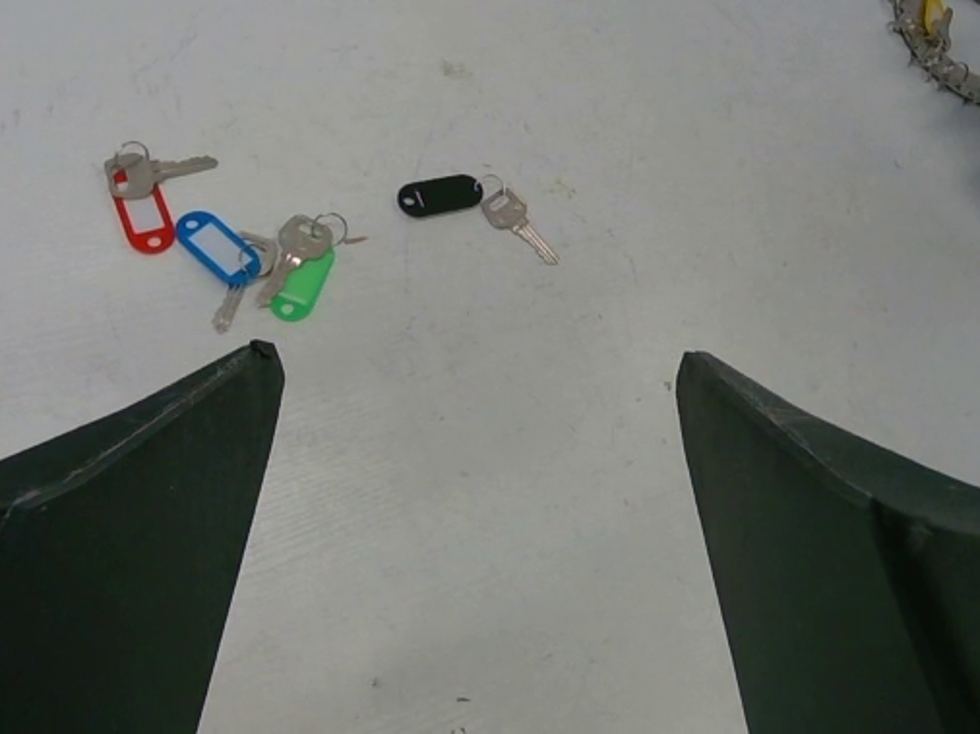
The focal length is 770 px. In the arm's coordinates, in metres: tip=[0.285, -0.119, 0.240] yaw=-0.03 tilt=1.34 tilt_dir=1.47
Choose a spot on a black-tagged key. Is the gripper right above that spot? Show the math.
Black-tagged key: at (454, 192)
Going straight down, the gripper lands at: (357, 519)
Gap right in the picture ≈ 0.036 m
Gap up in the picture ≈ 0.174 m
Picture right, in the arm's axes = (cos(yaw), sin(yaw)) = (cos(-0.03), sin(-0.03)) = (1.000, -0.030)
Picture up, in the arm's axes = (-sin(yaw), cos(yaw)) = (0.030, 1.000)
Move = gap right · picture right + gap up · picture up = 0.036 · (1.000, -0.030) + 0.174 · (0.030, 1.000) = (0.041, 0.173) m
New position = tip + move = (0.285, -0.119) + (0.041, 0.173) = (0.326, 0.054) m
Distance to move = √(0.041² + 0.173²) = 0.178 m
Lined up (within 0.02 m)? 0.178 ≥ 0.02, so no
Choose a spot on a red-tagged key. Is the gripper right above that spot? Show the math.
Red-tagged key: at (148, 229)
Going straight down, the gripper lands at: (357, 519)
Gap right in the picture ≈ -0.115 m
Gap up in the picture ≈ 0.130 m
Picture right, in the arm's axes = (cos(yaw), sin(yaw)) = (cos(-0.03), sin(-0.03)) = (1.000, -0.030)
Picture up, in the arm's axes = (-sin(yaw), cos(yaw)) = (0.030, 1.000)
Move = gap right · picture right + gap up · picture up = -0.115 · (1.000, -0.030) + 0.130 · (0.030, 1.000) = (-0.111, 0.133) m
New position = tip + move = (0.285, -0.119) + (-0.111, 0.133) = (0.174, 0.014) m
Distance to move = √((-0.111)² + 0.133²) = 0.173 m
Lined up (within 0.02 m)? 0.173 ≥ 0.02, so no
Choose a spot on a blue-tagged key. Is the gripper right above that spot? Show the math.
Blue-tagged key: at (204, 235)
Going straight down, the gripper lands at: (357, 519)
Gap right in the picture ≈ -0.088 m
Gap up in the picture ≈ 0.129 m
Picture right, in the arm's axes = (cos(yaw), sin(yaw)) = (cos(-0.03), sin(-0.03)) = (1.000, -0.030)
Picture up, in the arm's axes = (-sin(yaw), cos(yaw)) = (0.030, 1.000)
Move = gap right · picture right + gap up · picture up = -0.088 · (1.000, -0.030) + 0.129 · (0.030, 1.000) = (-0.084, 0.132) m
New position = tip + move = (0.285, -0.119) + (-0.084, 0.132) = (0.201, 0.013) m
Distance to move = √((-0.084)² + 0.132²) = 0.156 m
Lined up (within 0.02 m)? 0.156 ≥ 0.02, so no
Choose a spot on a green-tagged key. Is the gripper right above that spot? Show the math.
Green-tagged key: at (295, 303)
Going straight down, the gripper lands at: (357, 519)
Gap right in the picture ≈ -0.040 m
Gap up in the picture ≈ 0.100 m
Picture right, in the arm's axes = (cos(yaw), sin(yaw)) = (cos(-0.03), sin(-0.03)) = (1.000, -0.030)
Picture up, in the arm's axes = (-sin(yaw), cos(yaw)) = (0.030, 1.000)
Move = gap right · picture right + gap up · picture up = -0.040 · (1.000, -0.030) + 0.100 · (0.030, 1.000) = (-0.037, 0.101) m
New position = tip + move = (0.285, -0.119) + (-0.037, 0.101) = (0.248, -0.018) m
Distance to move = √((-0.037)² + 0.101²) = 0.108 m
Lined up (within 0.02 m)? 0.108 ≥ 0.02, so no
